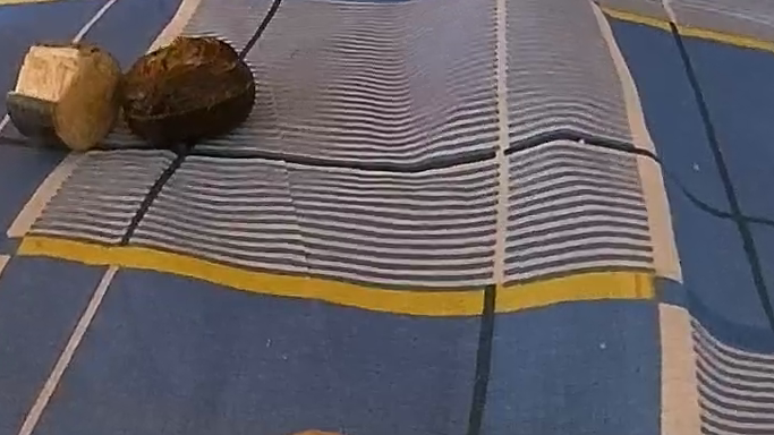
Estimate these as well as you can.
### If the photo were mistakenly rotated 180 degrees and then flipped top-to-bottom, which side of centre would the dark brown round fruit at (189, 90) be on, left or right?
right

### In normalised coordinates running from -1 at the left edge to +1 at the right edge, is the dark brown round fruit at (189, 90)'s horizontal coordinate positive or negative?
negative

